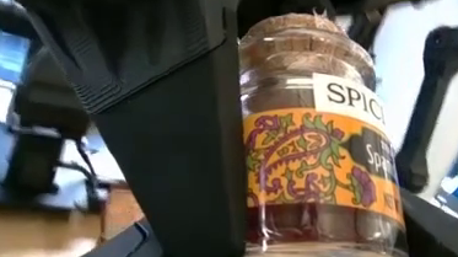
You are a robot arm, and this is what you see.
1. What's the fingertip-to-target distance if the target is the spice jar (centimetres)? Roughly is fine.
From the fingertips, the distance to the spice jar comes to 4 cm.
